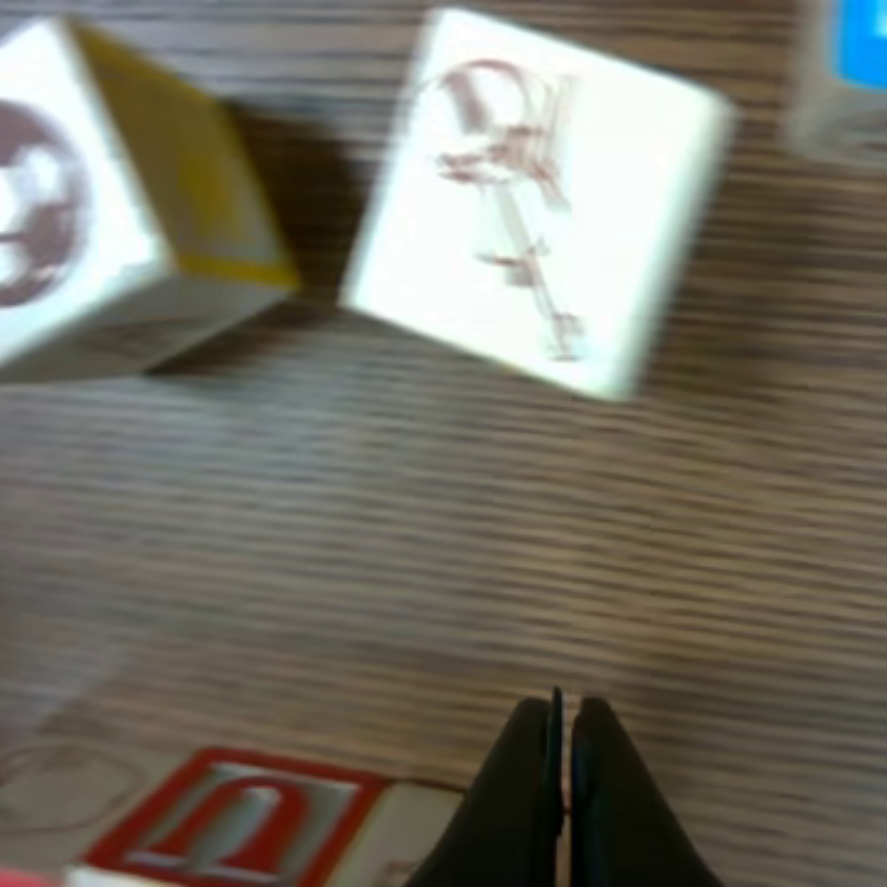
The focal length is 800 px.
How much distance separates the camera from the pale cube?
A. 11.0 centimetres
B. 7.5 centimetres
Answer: B. 7.5 centimetres
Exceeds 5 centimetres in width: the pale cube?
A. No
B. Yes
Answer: A. No
